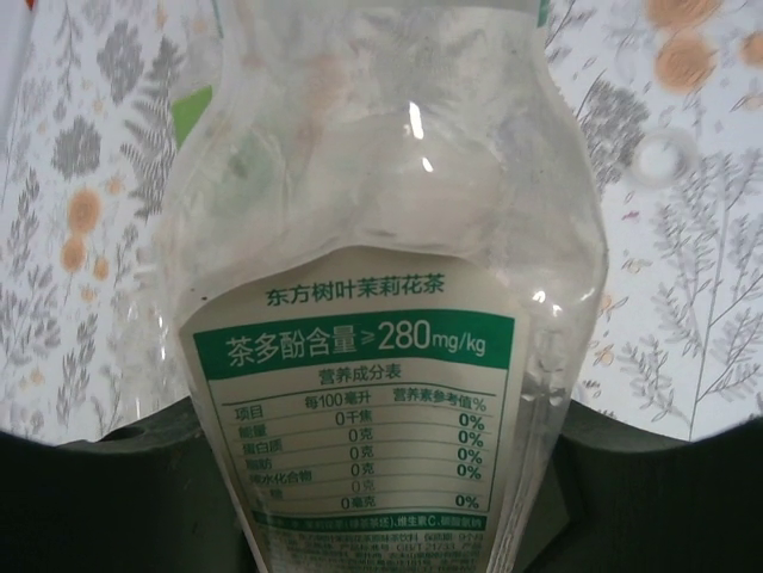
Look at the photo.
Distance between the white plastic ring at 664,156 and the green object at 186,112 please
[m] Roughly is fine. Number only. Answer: 0.31
